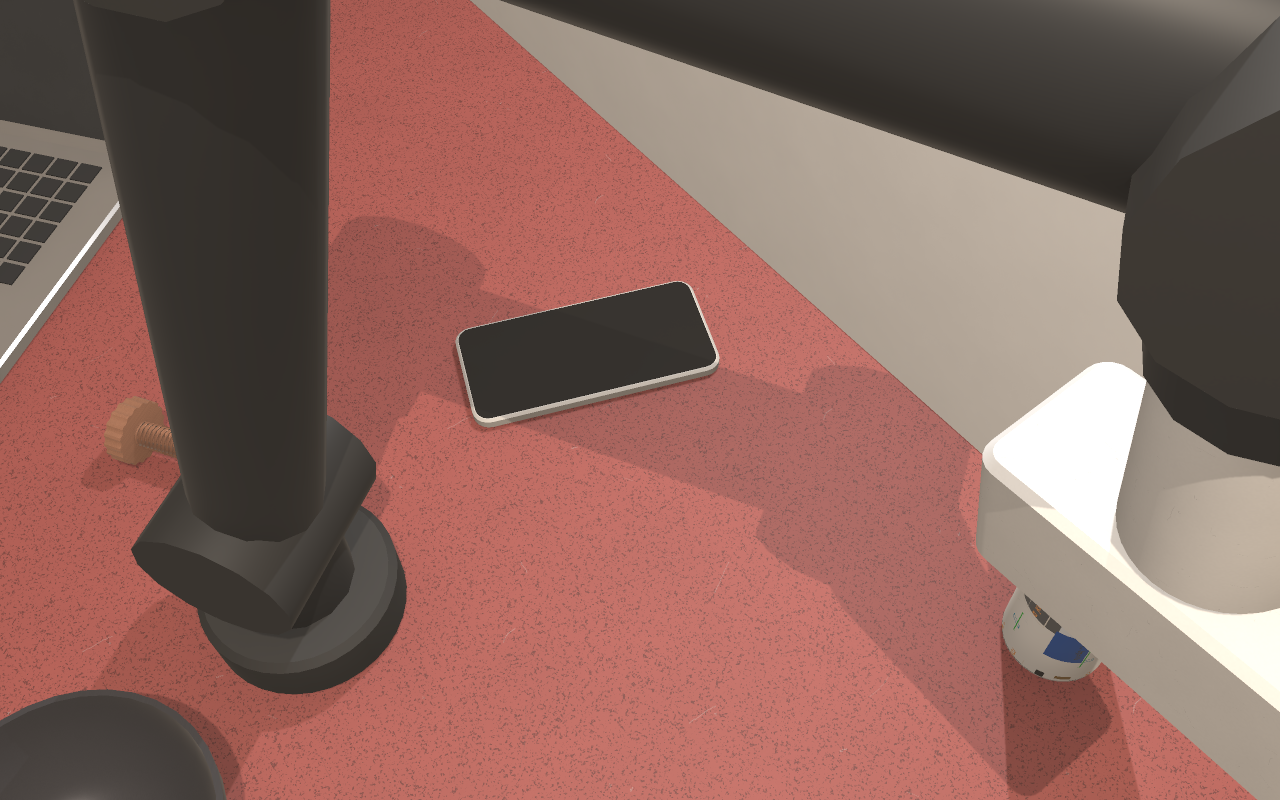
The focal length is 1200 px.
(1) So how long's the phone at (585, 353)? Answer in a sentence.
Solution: Physically, the phone at (585, 353) is about 153 mm in length.
